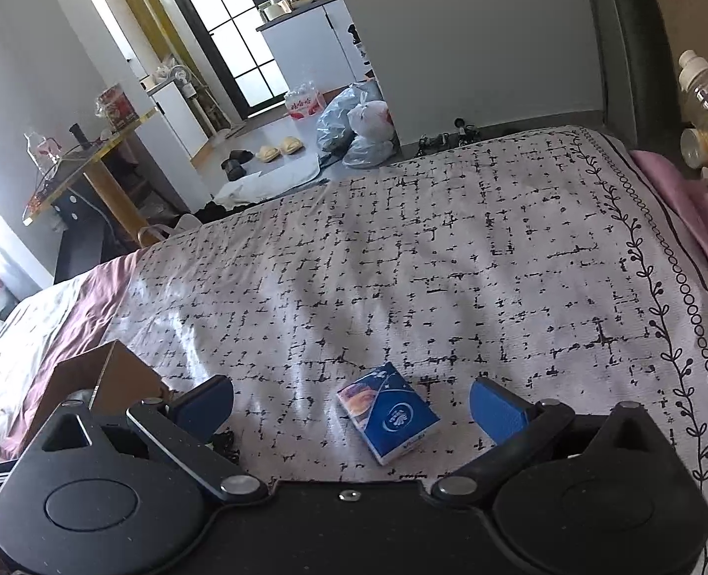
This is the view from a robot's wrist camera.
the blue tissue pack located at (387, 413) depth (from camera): 25.3 centimetres
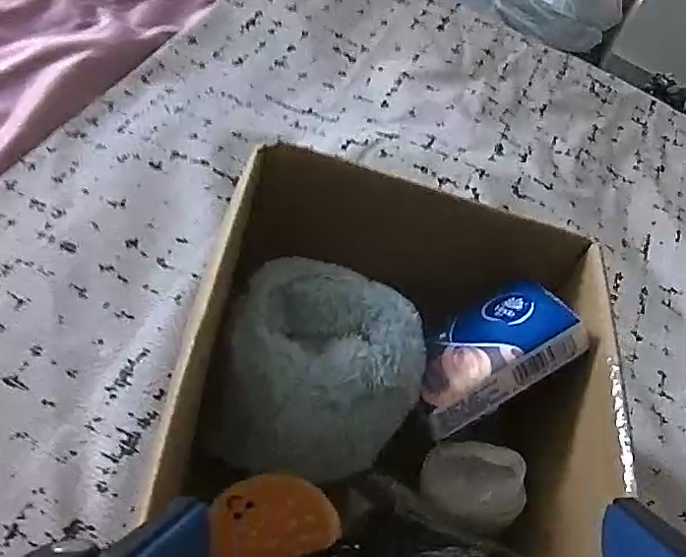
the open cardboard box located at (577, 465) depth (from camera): 25.8 centimetres
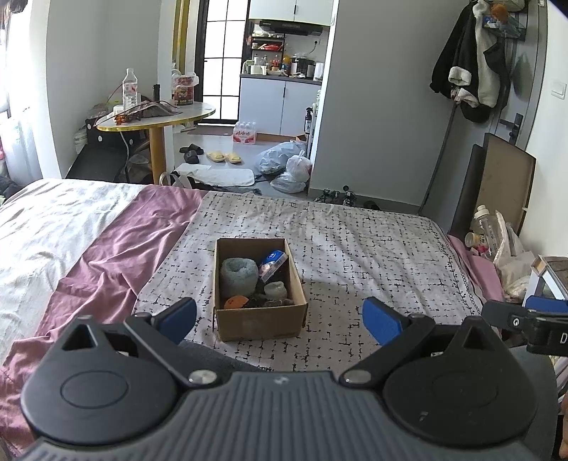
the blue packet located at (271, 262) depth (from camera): 52.6 centimetres
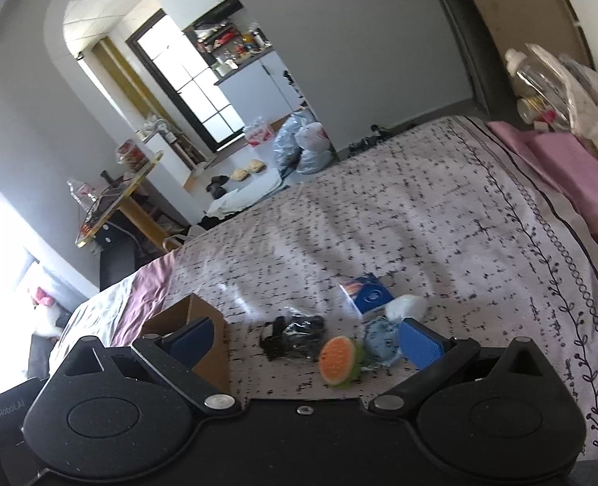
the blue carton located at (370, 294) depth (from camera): 35.4 centimetres
